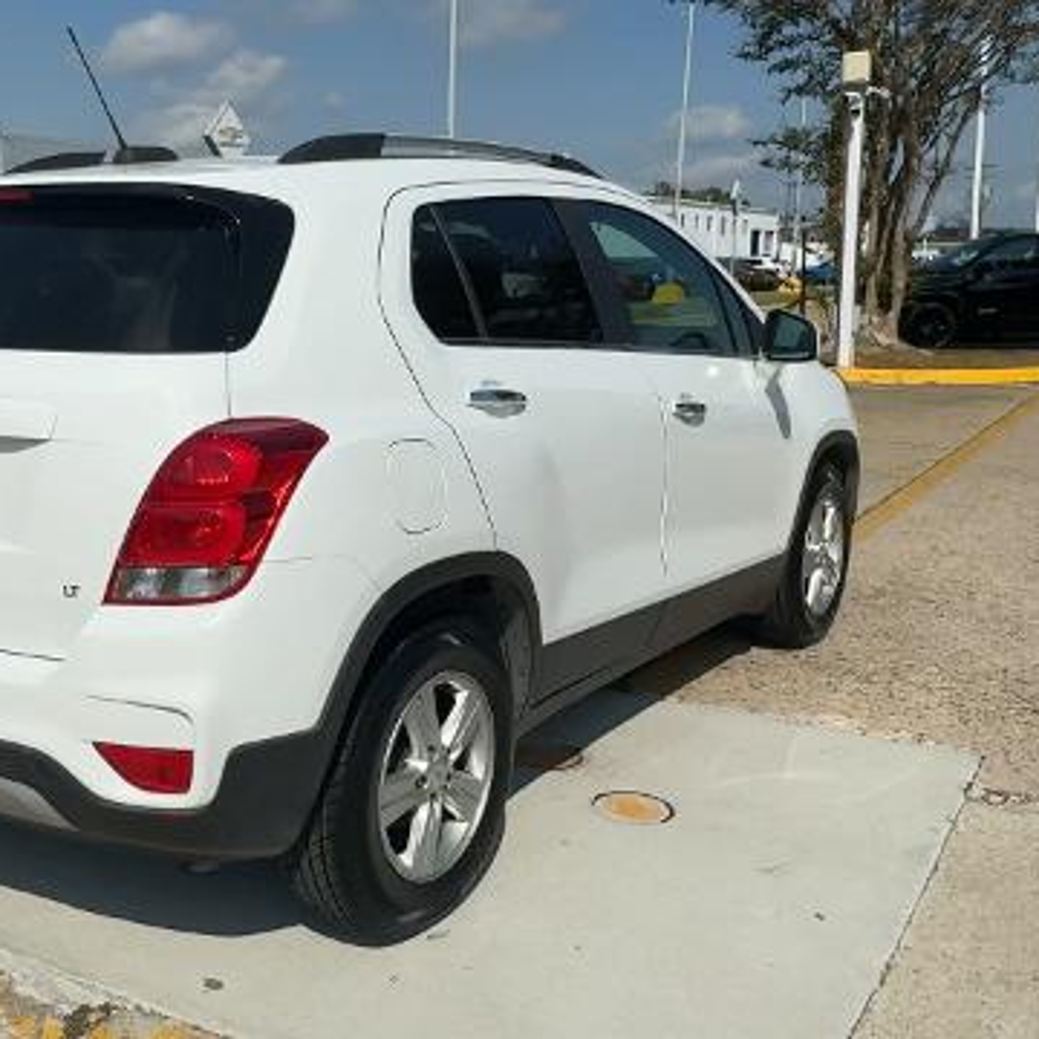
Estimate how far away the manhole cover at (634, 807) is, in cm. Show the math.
Edges: (593, 802), (675, 812)
Physical span ~ 22.6 cm
Apparent span = sqrt((675 - 593)**2 + (812 - 802)**2) = 83 px
Focal length ~ 1470 px
Depth = focal length * physical span / apparent span = 1470 * 22.6 / 83 = 400.3 cm
